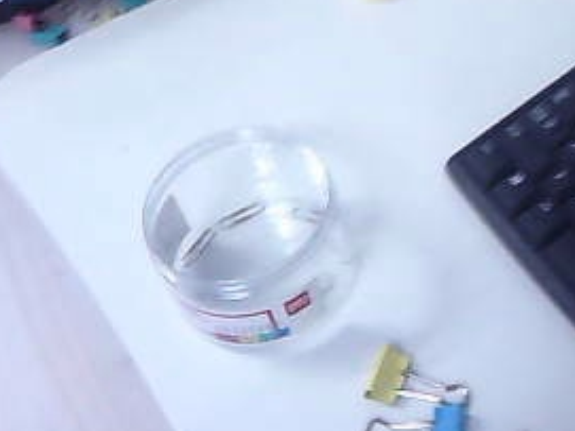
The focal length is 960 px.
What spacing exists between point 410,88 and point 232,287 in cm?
19.5

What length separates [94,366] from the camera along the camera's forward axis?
1.953 ft

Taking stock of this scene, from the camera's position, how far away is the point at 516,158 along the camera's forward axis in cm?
52.1

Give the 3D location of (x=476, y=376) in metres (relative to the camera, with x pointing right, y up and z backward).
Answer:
(0.094, -0.080, -0.480)

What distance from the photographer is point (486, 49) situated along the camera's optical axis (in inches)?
23.71

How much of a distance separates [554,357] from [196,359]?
185 millimetres

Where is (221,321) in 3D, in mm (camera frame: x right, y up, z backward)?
(-32, -52, -493)

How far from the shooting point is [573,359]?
473 mm

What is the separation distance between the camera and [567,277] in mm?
478

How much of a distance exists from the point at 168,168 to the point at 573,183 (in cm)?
21.4

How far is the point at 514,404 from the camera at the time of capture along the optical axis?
0.468 meters

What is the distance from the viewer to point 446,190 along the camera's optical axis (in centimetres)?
54.8

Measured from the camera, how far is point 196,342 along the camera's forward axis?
20.77 inches

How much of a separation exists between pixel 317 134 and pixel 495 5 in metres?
0.153

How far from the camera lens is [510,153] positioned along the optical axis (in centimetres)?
52.5

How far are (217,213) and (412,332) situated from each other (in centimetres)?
14.1

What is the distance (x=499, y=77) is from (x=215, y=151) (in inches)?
7.42

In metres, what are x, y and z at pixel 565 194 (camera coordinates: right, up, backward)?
(0.147, 0.011, -0.500)
